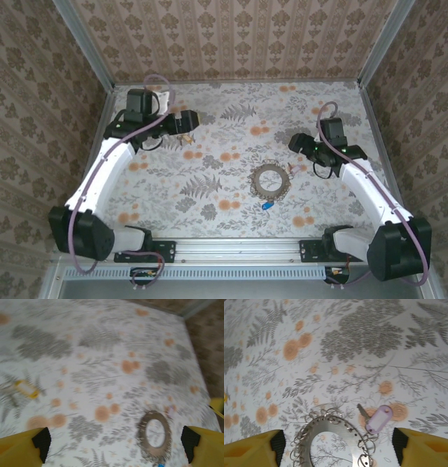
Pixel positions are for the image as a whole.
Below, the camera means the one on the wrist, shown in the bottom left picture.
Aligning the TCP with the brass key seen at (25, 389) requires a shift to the left.
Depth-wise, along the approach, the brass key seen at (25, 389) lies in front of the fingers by 6.8 in.
